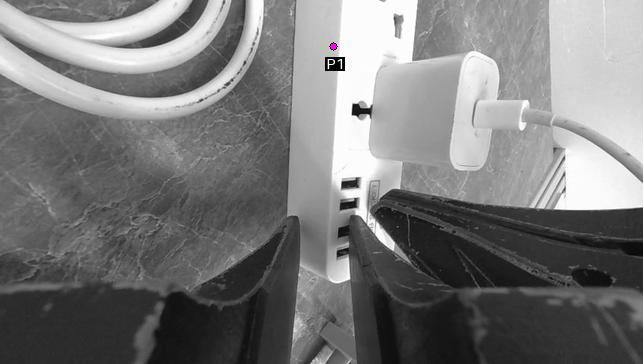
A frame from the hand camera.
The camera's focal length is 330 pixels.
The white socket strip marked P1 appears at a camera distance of 12.8cm.
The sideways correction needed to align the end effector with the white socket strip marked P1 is 0.5cm right.
